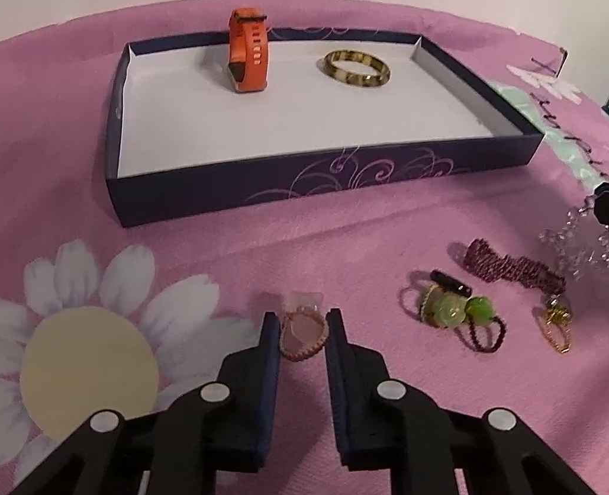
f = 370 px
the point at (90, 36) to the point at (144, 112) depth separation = 4.8 cm.
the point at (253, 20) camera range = 21.4 cm.
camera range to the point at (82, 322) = 13.1 cm.
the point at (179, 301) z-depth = 14.7 cm.
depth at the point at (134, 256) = 15.7 cm.
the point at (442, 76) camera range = 31.6 cm.
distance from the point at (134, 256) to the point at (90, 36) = 28.1 cm.
